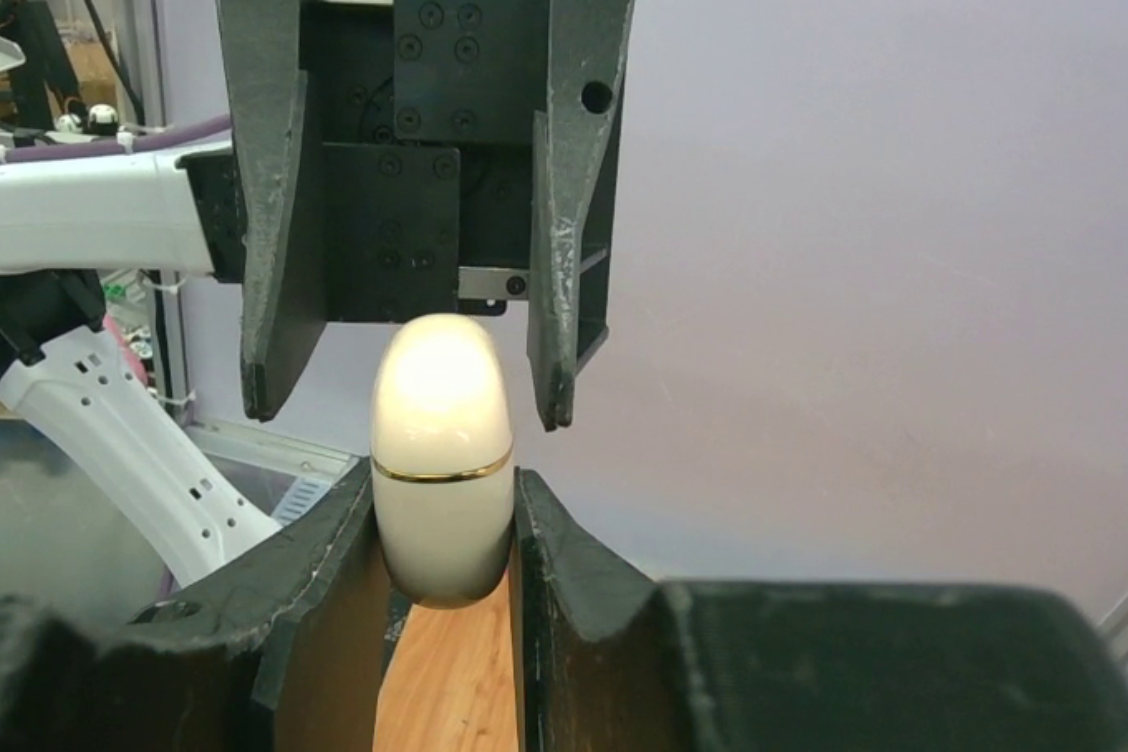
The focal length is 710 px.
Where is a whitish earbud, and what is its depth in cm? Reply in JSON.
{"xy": [441, 414], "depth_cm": 10.3}
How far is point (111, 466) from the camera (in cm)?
43.8
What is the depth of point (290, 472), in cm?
77.1
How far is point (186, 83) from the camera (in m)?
0.630
